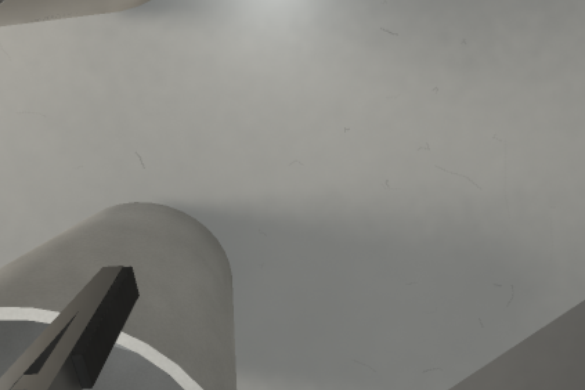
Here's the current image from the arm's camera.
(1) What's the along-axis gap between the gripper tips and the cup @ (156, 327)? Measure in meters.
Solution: around 0.009 meters
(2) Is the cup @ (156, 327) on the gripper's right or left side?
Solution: left
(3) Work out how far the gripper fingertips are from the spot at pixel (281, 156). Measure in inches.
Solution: around 4.2 inches
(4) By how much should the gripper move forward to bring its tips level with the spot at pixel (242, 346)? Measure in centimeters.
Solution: around 8.7 centimeters
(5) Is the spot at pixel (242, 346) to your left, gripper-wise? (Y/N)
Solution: Y
